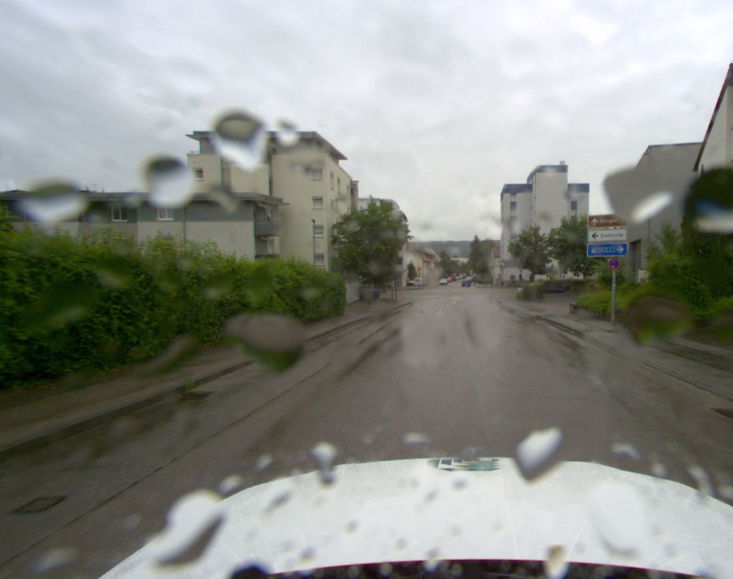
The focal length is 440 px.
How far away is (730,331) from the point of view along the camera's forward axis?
34.4 feet

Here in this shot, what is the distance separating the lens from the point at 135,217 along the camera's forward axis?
40.7 meters

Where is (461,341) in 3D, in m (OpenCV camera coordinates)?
(2.73, 1.43, 12.17)

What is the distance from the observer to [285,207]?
45.1 metres

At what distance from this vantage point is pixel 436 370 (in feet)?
26.7

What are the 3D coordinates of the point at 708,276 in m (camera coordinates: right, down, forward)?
(11.05, -0.42, 12.46)

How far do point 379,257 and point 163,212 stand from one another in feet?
58.2

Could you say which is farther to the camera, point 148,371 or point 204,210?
point 204,210

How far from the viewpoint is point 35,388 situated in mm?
7599

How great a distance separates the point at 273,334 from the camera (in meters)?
14.7

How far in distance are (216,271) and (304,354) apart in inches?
142

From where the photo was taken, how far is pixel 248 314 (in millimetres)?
13519

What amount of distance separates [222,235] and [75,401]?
32897mm

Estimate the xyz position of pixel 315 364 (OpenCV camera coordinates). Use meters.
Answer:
(-0.94, 1.52, 9.49)

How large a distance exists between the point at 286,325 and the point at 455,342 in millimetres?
6925

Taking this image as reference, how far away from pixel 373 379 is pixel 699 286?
1122cm

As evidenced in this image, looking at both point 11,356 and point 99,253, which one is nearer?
point 11,356

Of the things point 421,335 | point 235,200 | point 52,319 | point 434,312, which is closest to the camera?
point 52,319

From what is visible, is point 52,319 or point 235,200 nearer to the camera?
point 52,319

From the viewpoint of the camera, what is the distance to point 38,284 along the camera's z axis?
24.6 feet

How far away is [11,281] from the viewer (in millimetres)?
7037

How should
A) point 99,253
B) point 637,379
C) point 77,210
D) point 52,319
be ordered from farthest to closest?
point 77,210, point 99,253, point 52,319, point 637,379

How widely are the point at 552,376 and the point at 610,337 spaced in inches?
235
